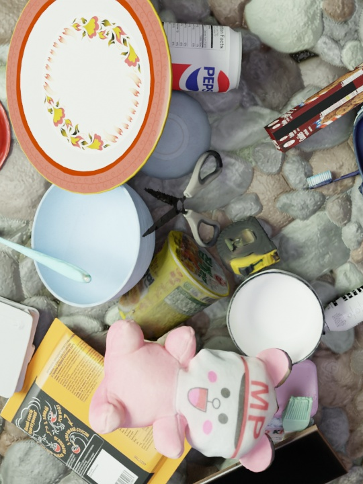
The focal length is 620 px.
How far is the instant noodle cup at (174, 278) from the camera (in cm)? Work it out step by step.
Endpoints: (212, 256), (145, 338)
True size ≈ 12.4 cm
Size in pixels = √((212 - 145)² + (338 - 256)²) = 106 px
Depth = focal length · true size / size in pixels = 620 · 12.4 / 106 = 72.5 cm
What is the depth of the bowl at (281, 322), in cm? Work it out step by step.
Endpoints: (226, 316), (324, 316)
True size ≈ 11.8 cm
Size in pixels = 324 - 226 = 98 px
Depth = focal length · true size / size in pixels = 620 · 11.8 / 98 = 74.7 cm
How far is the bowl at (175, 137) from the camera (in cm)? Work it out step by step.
Endpoints: (192, 97), (158, 178)
True size ≈ 10.1 cm
Size in pixels = √((192 - 158)² + (178 - 97)²) = 88 px
Depth = focal length · true size / size in pixels = 620 · 10.1 / 88 = 71.2 cm
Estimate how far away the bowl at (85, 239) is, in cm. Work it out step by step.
Endpoints: (31, 246), (155, 246)
True size ≈ 13.9 cm
Size in pixels = 155 - 31 = 124 px
Depth = focal length · true size / size in pixels = 620 · 13.9 / 124 = 69.5 cm
